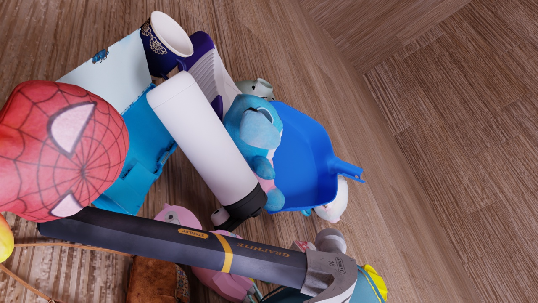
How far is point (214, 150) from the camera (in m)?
0.51
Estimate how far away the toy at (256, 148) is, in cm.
65.6
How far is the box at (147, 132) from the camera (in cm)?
50.6
